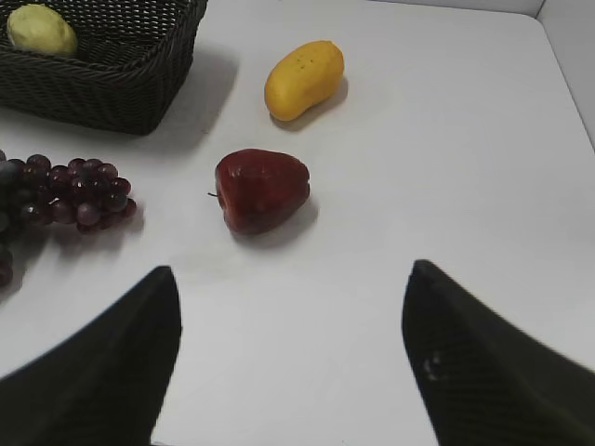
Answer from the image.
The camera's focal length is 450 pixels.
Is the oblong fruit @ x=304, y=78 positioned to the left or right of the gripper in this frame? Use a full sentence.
Aligning the TCP with the oblong fruit @ x=304, y=78 requires a shift to the right.
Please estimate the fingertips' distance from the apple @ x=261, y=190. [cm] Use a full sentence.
Right now, the apple @ x=261, y=190 is 26.2 cm from the gripper tips.
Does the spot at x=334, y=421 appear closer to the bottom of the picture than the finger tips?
Yes.
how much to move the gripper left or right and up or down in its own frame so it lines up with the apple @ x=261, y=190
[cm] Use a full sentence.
The sideways and vertical offset from the gripper's axis to the apple @ x=261, y=190 is 2.3 cm left and 7.2 cm down.
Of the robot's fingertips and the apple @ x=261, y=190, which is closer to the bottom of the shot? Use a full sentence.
The robot's fingertips are nearer the bottom of the shot than the apple @ x=261, y=190.
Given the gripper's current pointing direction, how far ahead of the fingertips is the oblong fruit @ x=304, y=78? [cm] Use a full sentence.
The forward distance from the fingertips along the approach axis to the oblong fruit @ x=304, y=78 is 41.2 cm.
